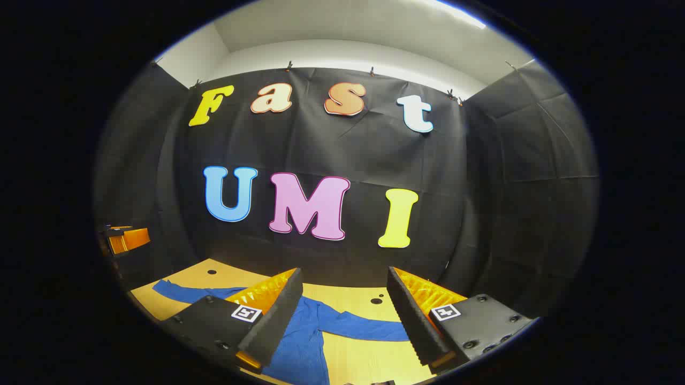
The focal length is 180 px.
Does the point at [377, 278] fall at a range of less than 1.4 meters from the camera? True or false?
True
Distance from the point at [449, 133] to the point at [375, 194]? (in m)
Estimated: 0.641 meters.
Roughly how far is the point at [429, 265] from the point at [321, 229] in the actual scene? (in m)
0.637 meters or so.
Could you check if the point at [348, 73] is closer to the camera than 1.5 meters? True or false?
True
please estimate depth for the point at [449, 133]
(in m)
It's roughly 0.800 meters from the lens.
What's the camera's distance to the point at [279, 131]? (in m)
It's roughly 0.711 meters from the lens.
How far back from the lens is the point at [429, 265]? (in m)
It's about 0.790 meters away.
I want to know how far the point at [375, 194] is from the camera. (in m)
Depth: 0.749 meters.
